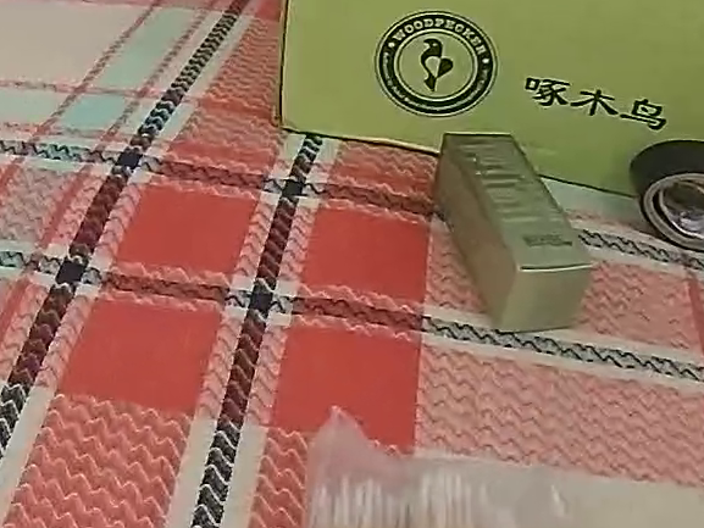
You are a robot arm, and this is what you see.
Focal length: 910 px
Suppose the right side of the image were blacked out. Would the black tape roll at (700, 189) be hidden? yes
Would the right arm have the shorter reach to the olive box at (515, 232), if arms stood at the photo's left and right edges? yes
Is it true that the black tape roll at (700, 189) is anywhere but the right half of the image? no
